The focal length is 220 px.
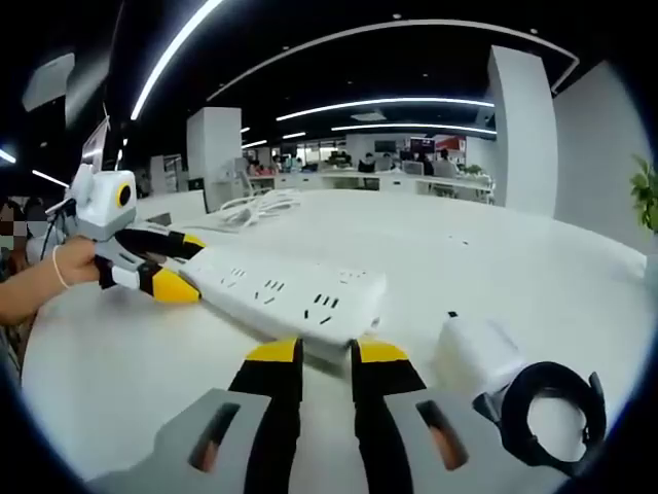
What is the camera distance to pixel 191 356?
12.1 cm

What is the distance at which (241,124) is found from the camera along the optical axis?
4032 mm

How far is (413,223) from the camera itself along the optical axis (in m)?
0.411

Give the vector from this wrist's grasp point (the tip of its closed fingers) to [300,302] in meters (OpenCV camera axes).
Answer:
(-0.030, -0.016, 0.015)

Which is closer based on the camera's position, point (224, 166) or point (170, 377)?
point (170, 377)

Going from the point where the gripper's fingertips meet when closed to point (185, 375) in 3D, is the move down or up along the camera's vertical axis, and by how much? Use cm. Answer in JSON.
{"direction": "down", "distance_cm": 3.4}

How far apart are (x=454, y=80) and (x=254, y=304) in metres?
4.382

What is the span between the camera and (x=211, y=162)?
3.702 m

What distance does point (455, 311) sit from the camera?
15.7 cm

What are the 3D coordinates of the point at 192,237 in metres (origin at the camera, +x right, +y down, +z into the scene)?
(-0.177, -0.009, 0.245)

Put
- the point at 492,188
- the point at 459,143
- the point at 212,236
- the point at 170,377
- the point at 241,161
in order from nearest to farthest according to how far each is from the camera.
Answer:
the point at 170,377
the point at 212,236
the point at 492,188
the point at 241,161
the point at 459,143

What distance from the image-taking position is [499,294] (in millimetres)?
166

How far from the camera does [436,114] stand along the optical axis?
13.256 feet

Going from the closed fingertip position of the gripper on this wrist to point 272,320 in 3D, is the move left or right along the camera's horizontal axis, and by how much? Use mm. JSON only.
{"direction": "left", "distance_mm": 48}

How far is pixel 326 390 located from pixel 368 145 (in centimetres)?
548.2

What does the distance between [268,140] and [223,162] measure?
1.652 meters

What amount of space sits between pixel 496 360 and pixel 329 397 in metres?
0.090

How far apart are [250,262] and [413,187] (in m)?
2.206

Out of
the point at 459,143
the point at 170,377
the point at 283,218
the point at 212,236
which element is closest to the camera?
the point at 170,377

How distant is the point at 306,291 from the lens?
151 millimetres

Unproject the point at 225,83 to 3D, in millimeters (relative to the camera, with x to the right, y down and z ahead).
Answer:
(-1885, -2954, 2848)

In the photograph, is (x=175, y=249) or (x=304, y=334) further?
(x=175, y=249)

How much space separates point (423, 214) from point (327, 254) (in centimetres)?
31.7

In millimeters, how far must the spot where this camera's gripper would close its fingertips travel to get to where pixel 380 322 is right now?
43

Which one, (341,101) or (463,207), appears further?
(341,101)

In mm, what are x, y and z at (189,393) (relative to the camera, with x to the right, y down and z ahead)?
(-88, 95, 91)

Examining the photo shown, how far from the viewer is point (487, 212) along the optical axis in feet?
1.721
